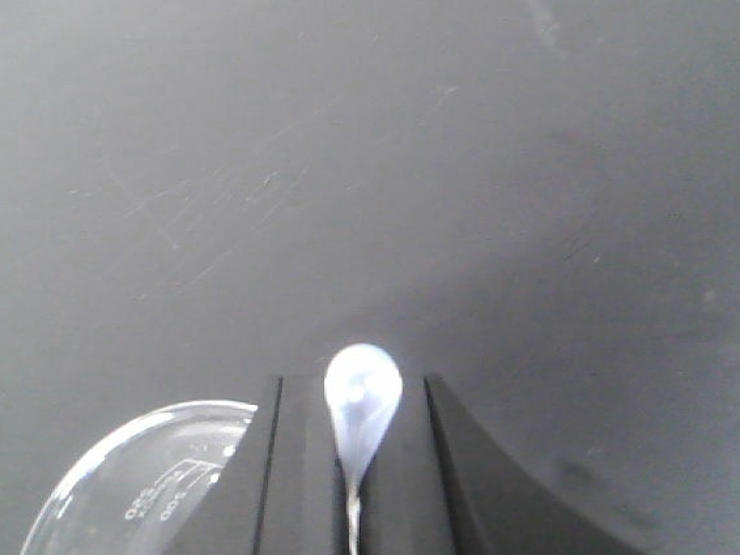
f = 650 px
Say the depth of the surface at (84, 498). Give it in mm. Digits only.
186
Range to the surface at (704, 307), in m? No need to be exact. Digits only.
0.24
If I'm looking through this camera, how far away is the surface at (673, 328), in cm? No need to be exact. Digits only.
23
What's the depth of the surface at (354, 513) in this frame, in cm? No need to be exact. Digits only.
9
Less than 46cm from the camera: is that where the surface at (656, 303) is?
yes
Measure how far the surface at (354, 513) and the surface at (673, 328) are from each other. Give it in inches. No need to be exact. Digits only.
7
